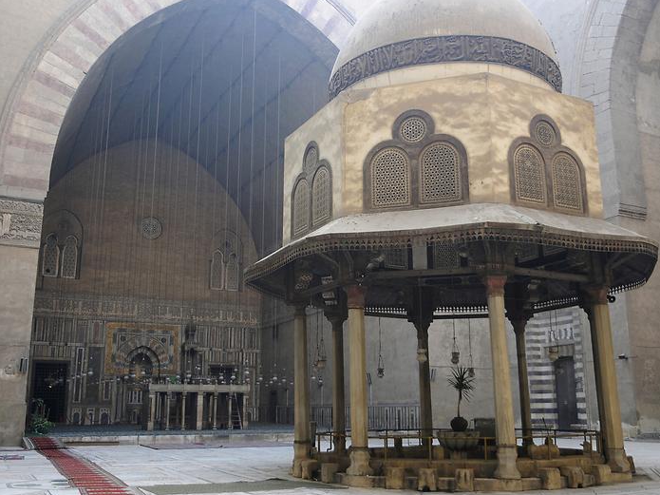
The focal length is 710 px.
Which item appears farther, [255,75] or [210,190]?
[210,190]

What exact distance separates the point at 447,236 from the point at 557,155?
2.11m

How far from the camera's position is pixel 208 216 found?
2695 centimetres

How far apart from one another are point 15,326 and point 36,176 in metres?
3.11

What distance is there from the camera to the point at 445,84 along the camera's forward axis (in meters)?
7.88

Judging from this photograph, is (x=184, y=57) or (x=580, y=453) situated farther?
(x=184, y=57)

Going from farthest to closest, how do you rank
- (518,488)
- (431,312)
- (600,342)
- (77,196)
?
(77,196)
(431,312)
(600,342)
(518,488)

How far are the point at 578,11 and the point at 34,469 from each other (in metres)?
14.9

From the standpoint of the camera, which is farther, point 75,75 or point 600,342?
point 75,75

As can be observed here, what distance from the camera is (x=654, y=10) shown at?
16.2 metres

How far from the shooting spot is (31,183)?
14.6m

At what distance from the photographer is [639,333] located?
14.9 meters

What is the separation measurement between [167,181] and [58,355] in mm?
7274

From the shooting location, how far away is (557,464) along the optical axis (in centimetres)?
735

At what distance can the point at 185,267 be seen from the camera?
1032 inches

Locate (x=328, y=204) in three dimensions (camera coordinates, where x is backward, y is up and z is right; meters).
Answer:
(-8.27, 0.50, -0.02)

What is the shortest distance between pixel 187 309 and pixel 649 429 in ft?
53.8

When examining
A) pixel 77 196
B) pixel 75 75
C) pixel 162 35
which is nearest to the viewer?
pixel 75 75

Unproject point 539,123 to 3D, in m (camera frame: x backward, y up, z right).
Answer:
(-8.04, 1.42, 2.41)

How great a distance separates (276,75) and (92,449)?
489 inches

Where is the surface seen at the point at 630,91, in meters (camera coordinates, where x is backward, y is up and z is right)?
(-16.23, 3.63, 6.99)

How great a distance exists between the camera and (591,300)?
8189mm

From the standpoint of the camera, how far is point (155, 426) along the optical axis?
19.0m
